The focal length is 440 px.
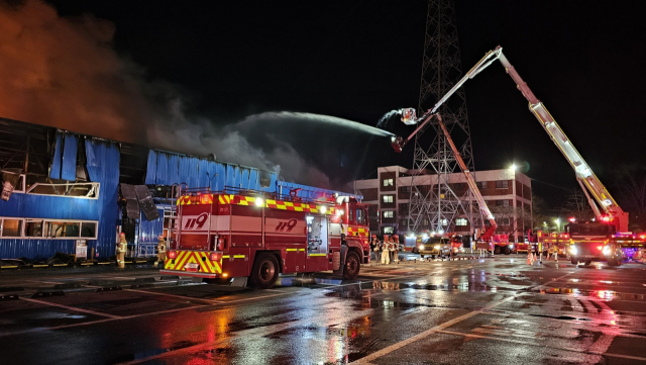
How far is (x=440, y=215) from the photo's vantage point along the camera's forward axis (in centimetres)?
4891

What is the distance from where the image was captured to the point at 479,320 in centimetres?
818

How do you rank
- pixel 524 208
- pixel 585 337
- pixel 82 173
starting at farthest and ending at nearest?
pixel 524 208
pixel 82 173
pixel 585 337

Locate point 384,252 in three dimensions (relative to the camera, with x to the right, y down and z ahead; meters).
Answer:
(3.40, 3.88, 24.77)

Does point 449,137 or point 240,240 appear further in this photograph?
point 449,137

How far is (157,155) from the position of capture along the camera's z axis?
2286 centimetres

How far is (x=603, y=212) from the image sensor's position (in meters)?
26.0

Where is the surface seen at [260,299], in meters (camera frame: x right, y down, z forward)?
(-1.45, 2.74, 10.41)

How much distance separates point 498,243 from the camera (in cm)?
4175

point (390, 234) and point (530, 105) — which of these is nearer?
point (530, 105)

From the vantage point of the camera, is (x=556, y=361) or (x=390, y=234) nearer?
(x=556, y=361)

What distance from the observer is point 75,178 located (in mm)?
19688

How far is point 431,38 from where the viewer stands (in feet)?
155

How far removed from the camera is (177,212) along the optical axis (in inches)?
497

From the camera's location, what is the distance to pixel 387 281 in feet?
49.4

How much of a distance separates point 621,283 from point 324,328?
12995 mm

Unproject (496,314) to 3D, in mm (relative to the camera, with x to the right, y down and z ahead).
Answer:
(3389, 2588, 8711)

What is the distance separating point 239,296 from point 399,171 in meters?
63.4

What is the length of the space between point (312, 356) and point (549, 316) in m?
5.39

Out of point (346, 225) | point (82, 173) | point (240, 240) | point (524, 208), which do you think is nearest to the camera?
point (240, 240)

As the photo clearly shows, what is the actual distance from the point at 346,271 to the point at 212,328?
872 centimetres

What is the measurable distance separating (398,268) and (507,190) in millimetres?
49335

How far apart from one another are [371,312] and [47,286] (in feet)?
29.2
